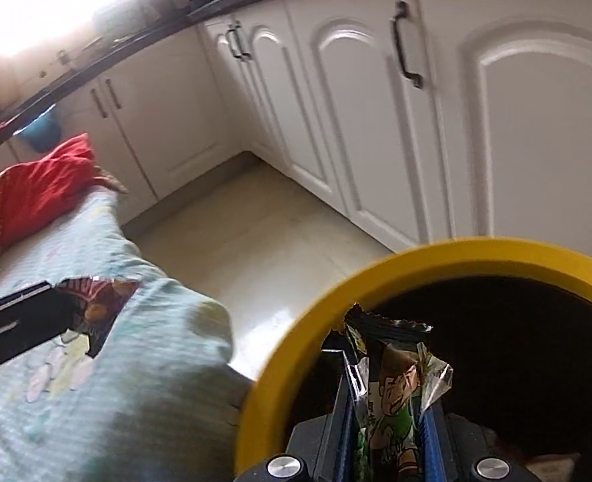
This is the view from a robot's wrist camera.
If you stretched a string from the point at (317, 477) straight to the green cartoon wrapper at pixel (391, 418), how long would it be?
Around 3.6 cm.
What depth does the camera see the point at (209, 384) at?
Around 22.5 cm.
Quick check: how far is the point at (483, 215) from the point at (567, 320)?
Around 33.9 cm.
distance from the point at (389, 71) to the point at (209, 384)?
Around 52.0 cm.
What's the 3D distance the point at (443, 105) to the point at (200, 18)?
Around 111.1 cm.
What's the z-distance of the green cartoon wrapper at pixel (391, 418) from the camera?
Around 10.3 cm.
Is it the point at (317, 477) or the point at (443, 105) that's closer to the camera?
The point at (317, 477).
